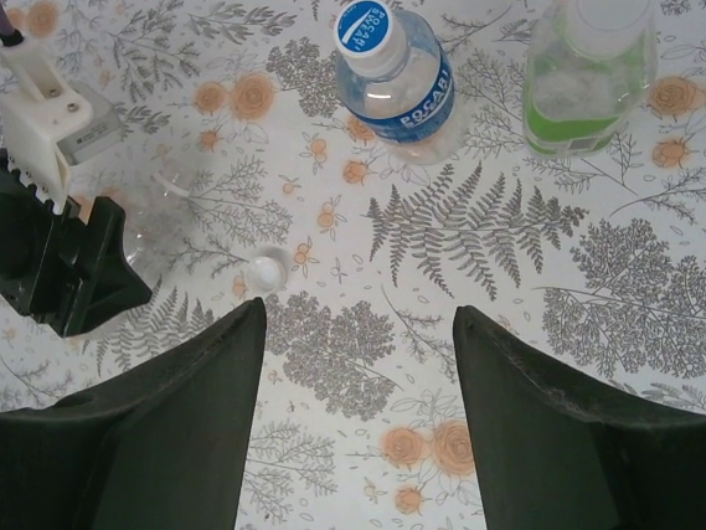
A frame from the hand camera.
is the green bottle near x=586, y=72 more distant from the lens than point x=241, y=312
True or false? True
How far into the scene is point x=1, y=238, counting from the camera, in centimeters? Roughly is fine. 30 cm, roughly.
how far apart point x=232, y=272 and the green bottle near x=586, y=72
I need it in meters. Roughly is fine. Somewhere around 0.30 m.
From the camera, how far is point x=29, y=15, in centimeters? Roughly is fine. I'd say 50 cm.
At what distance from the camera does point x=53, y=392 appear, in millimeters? Looks like 467 mm.
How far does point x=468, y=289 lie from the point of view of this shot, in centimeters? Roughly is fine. About 36 cm.
